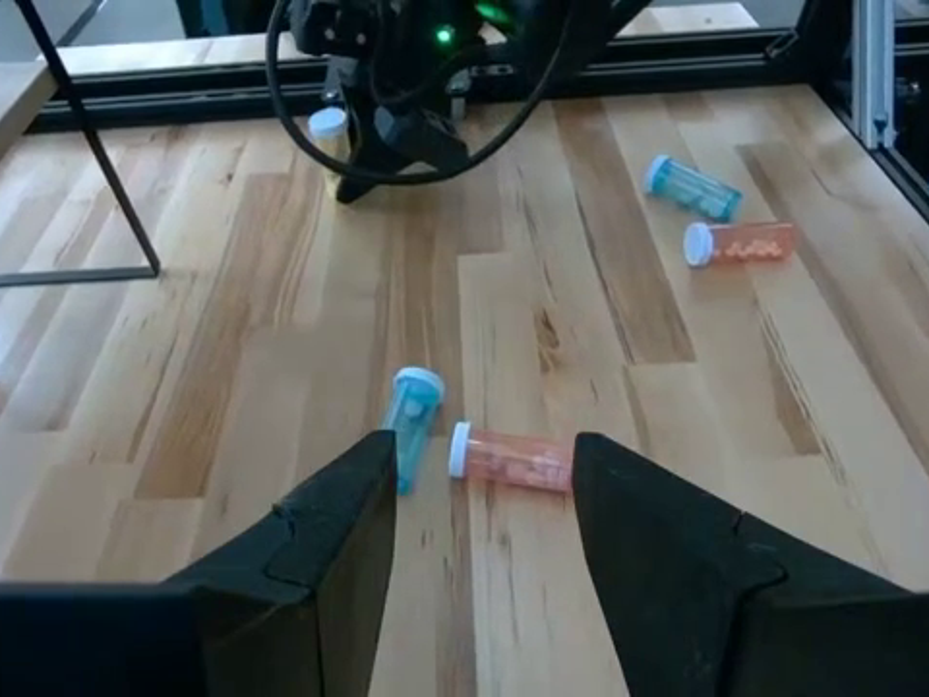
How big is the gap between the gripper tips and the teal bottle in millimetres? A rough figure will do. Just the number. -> 217
